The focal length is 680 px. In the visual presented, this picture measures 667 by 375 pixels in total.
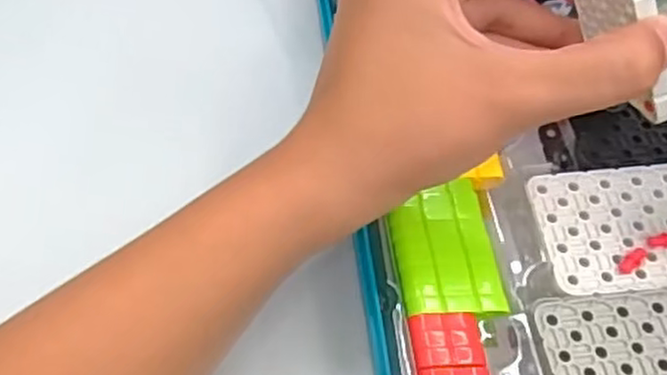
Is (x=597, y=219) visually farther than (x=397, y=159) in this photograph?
Yes

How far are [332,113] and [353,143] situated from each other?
0.014 meters

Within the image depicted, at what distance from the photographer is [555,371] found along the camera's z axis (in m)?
0.257

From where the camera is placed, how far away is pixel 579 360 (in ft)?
0.852

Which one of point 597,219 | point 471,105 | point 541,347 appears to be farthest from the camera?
point 597,219

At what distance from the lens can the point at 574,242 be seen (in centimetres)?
28.6

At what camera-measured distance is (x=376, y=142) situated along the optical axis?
0.218 m

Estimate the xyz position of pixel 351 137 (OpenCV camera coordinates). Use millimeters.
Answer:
(5, -17, 220)

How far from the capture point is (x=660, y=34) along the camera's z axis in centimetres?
21.1

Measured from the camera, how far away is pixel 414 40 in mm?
214

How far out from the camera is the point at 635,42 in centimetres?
20.3

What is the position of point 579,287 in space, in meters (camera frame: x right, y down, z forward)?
(0.091, 0.036, 0.278)

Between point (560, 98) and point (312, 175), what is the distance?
3.05 inches

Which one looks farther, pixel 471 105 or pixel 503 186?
pixel 503 186

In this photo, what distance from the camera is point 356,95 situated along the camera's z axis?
0.726ft

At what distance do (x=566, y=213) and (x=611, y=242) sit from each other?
19mm

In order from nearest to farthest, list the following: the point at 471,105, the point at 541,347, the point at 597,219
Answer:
the point at 471,105 < the point at 541,347 < the point at 597,219

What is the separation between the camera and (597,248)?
28.5 cm

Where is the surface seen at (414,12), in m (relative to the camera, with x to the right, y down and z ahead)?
(0.025, -0.055, 0.214)

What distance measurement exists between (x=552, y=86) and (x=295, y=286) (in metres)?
0.152

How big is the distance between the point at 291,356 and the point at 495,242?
0.318ft

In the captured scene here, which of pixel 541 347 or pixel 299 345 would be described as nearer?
pixel 541 347

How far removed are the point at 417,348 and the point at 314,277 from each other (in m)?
0.066
